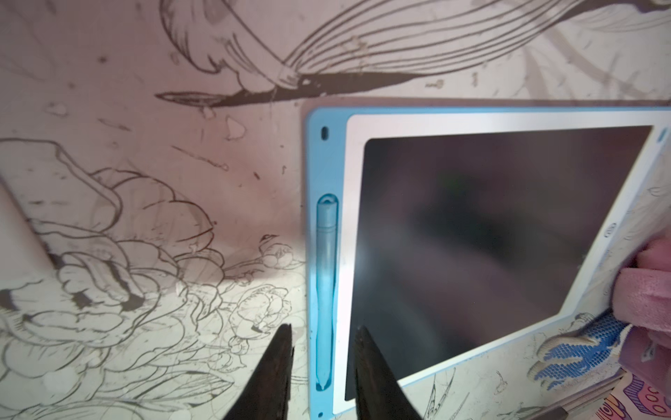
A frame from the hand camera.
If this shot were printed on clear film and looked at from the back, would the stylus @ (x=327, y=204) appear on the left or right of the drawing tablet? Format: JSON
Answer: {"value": "right"}
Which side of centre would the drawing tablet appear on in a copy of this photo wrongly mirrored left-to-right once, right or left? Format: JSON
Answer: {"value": "left"}
